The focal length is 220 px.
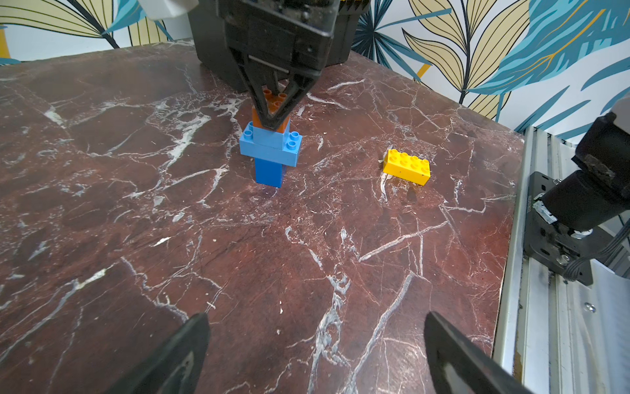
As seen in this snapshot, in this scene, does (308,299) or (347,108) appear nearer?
(308,299)

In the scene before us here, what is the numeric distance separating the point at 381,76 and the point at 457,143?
0.854 feet

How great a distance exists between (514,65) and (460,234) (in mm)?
469

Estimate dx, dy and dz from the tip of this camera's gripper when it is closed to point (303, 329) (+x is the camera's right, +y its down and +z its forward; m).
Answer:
(-0.009, 0.057, 0.094)

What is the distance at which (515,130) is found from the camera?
1.841 feet

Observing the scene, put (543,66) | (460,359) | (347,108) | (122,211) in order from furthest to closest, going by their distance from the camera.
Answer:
(543,66)
(347,108)
(122,211)
(460,359)

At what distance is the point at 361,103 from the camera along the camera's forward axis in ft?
1.496

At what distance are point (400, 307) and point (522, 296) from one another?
15.3 centimetres

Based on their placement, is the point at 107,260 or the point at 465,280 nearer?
the point at 107,260

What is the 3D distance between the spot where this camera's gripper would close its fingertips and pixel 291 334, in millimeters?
110

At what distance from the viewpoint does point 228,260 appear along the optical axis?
0.214m

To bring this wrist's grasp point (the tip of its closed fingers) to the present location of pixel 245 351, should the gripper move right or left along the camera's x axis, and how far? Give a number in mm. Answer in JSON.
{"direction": "left", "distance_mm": 54}

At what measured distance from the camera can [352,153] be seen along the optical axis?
0.351 meters

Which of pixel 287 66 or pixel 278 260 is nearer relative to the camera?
pixel 287 66

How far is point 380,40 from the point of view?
644 millimetres

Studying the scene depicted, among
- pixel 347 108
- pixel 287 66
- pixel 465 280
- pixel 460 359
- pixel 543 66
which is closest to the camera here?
pixel 460 359

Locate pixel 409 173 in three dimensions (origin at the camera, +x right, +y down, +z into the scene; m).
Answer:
(0.138, -0.030, 0.323)

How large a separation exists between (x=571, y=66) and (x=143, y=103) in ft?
2.635

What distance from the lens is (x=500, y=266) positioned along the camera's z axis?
266 millimetres

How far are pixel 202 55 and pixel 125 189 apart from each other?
298 mm

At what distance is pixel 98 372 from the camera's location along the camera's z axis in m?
0.152

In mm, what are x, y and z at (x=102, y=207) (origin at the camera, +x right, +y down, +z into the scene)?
(-216, 12, 224)

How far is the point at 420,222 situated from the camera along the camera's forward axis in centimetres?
28.6

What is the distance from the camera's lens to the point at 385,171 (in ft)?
1.097

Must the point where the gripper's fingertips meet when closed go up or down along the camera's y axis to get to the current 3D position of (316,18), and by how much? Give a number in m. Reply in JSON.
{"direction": "up", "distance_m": 0.146}

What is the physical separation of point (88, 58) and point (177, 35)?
7.76 inches

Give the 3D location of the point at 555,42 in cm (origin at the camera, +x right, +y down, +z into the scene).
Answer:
(48.8, -29.0, 44.6)
